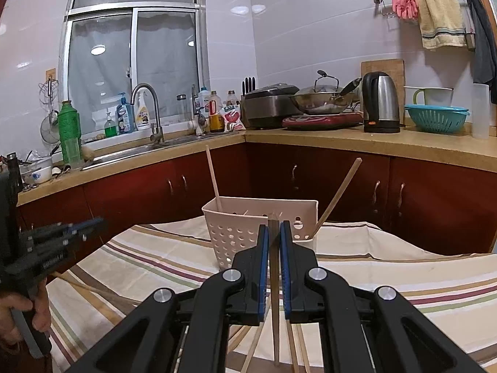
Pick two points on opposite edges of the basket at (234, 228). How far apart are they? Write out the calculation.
Physical span ≈ 18.5 cm
Edge pixels: (209, 235), (317, 212)
Span in pixels = √((317 − 209)² + (235 − 212)²) = 110 px
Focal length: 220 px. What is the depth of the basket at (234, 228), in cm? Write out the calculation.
Distance = focal length × physical span / span in pixels = 220 × 18.5 / 110 = 37.0 cm
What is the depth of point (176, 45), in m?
1.42
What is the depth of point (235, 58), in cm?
157.5
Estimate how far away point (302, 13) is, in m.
1.23
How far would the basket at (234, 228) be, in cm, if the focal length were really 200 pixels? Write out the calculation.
Distance = focal length × physical span / span in pixels = 200 × 18.5 / 110 = 33.6 cm
